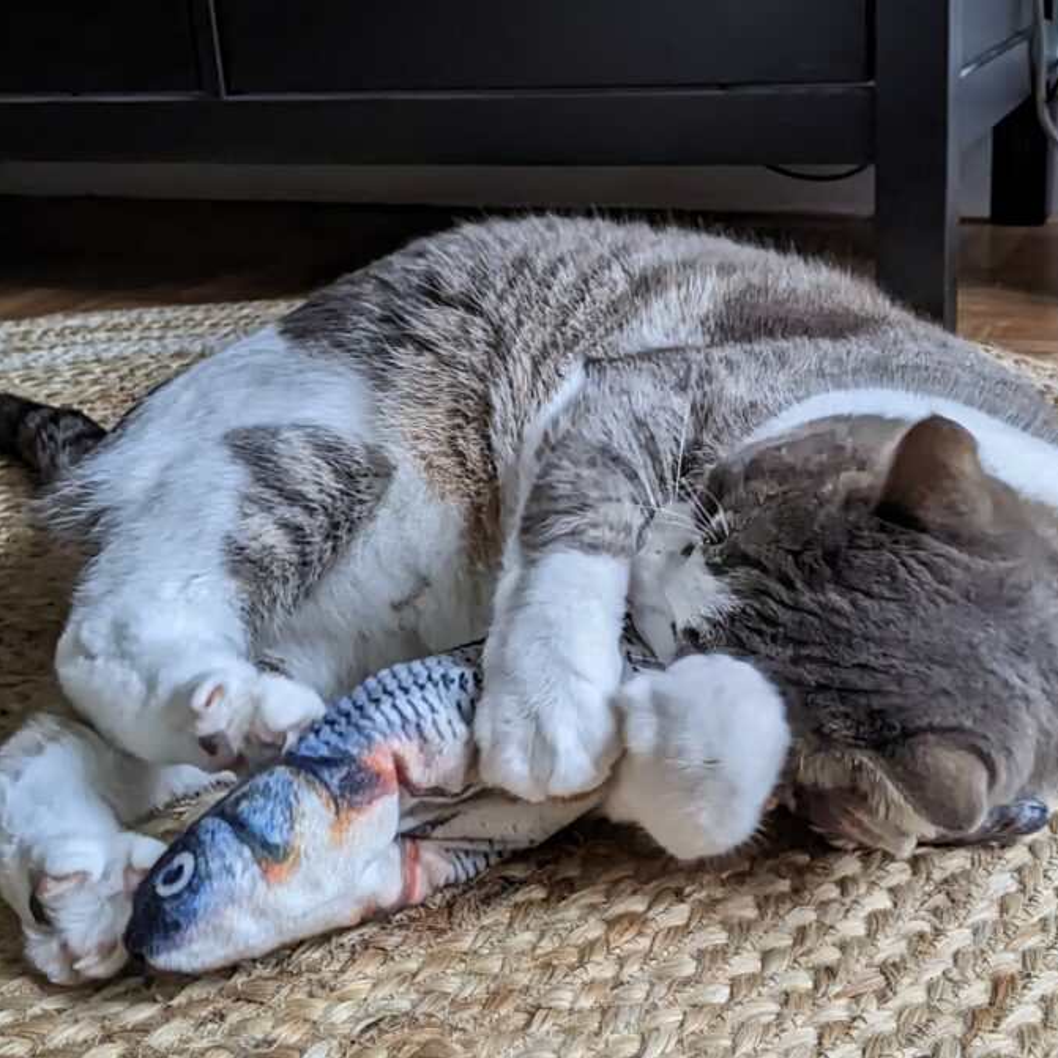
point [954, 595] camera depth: 67.9 cm.
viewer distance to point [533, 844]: 73.7 cm.
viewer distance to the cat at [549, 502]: 76.0 cm.
